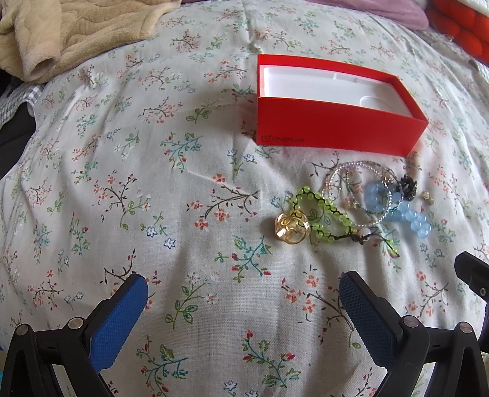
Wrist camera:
- Could you tell me the width of the gold ornament at x=291, y=227?
- Best guess: 29 millimeters.
- Range to the gold ornament at x=291, y=227?
- Depth: 175 millimeters.
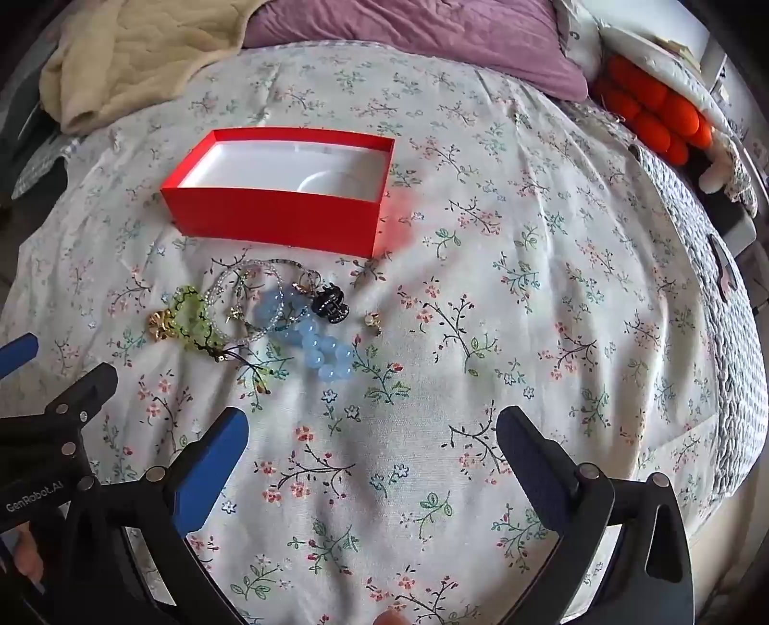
- Could you tell me the width of the black clip at x=331, y=302?
- Best guess: 26 millimeters.
- Range to the gold ornament at x=163, y=324?
- Depth: 181 millimeters.
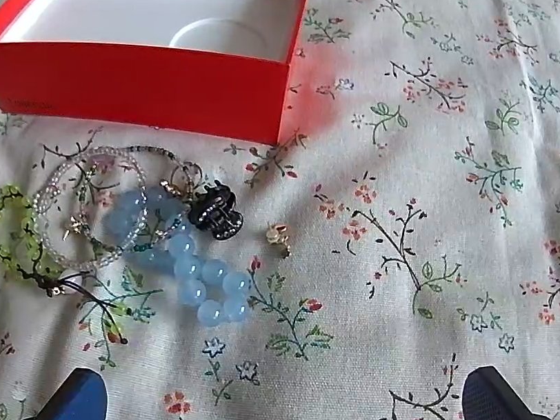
- Range to the small gold earring at x=277, y=236?
- Depth: 196 millimeters.
